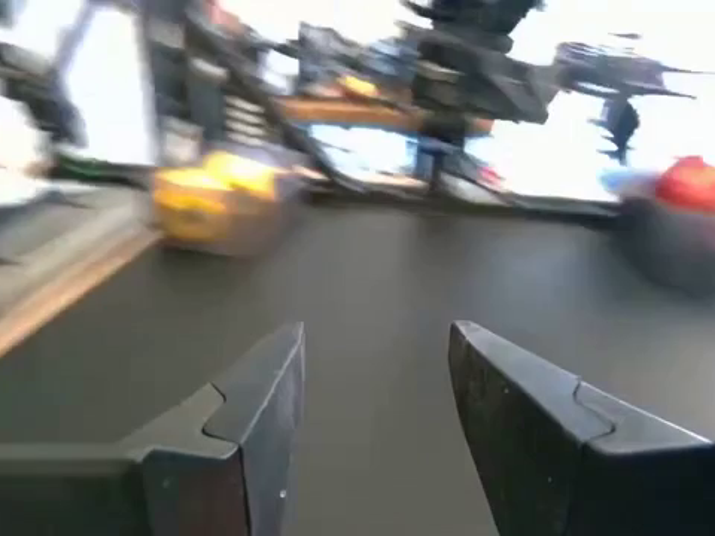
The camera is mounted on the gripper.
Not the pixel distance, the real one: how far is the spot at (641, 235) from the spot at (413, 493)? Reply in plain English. From the spot at (641, 235) to the spot at (413, 493) it is 41.4 cm.
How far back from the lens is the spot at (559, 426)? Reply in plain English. The spot at (559, 426) sits 6.5 cm from the camera.
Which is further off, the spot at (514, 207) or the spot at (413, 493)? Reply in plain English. Of the spot at (514, 207) and the spot at (413, 493), the more remote from the camera is the spot at (514, 207).
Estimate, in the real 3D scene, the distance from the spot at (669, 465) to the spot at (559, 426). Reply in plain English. The spot at (669, 465) and the spot at (559, 426) sit about 1.8 cm from each other.
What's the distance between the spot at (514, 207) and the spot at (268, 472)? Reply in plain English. The direct distance between the spot at (514, 207) and the spot at (268, 472) works out to 70.5 cm.
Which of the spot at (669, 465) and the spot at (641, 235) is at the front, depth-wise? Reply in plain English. The spot at (669, 465) and the spot at (641, 235) differ in depth, and the closer of them is the spot at (669, 465).
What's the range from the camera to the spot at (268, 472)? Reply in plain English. The camera depth at the spot at (268, 472) is 7.4 cm.
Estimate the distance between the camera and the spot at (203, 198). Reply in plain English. Along the camera's viewing axis, the spot at (203, 198) is 51.6 cm out.
